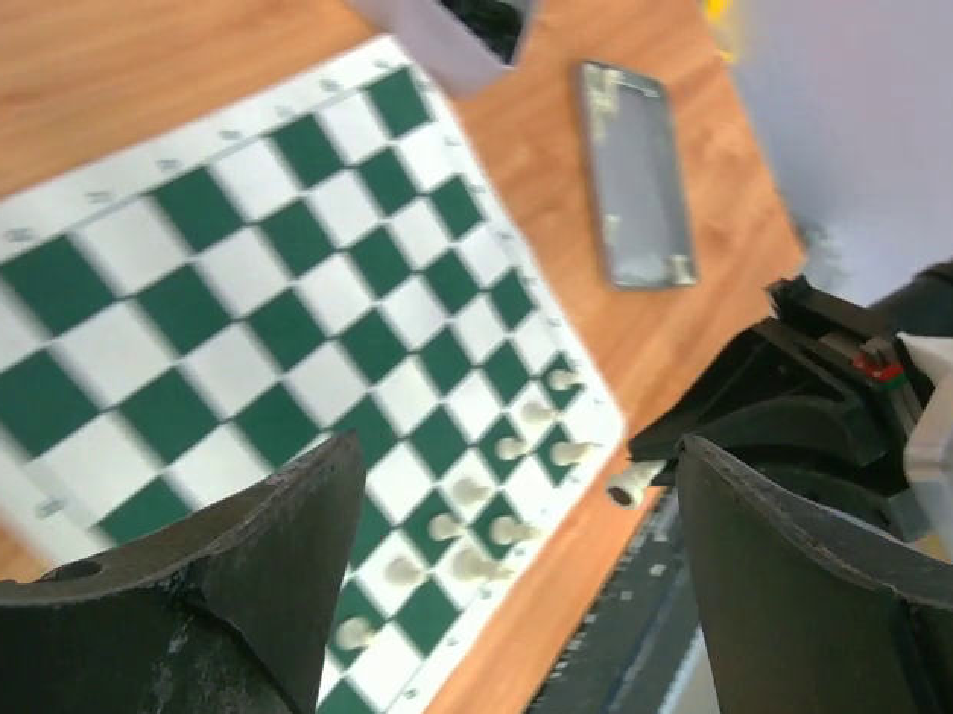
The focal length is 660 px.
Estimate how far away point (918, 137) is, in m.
0.726
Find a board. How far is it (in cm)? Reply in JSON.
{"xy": [256, 289], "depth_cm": 34.8}
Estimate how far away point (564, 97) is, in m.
0.531
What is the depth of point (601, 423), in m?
0.519
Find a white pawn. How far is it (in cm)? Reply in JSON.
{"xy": [354, 634], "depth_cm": 36.3}
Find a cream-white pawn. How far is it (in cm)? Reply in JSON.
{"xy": [444, 527], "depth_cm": 40.8}
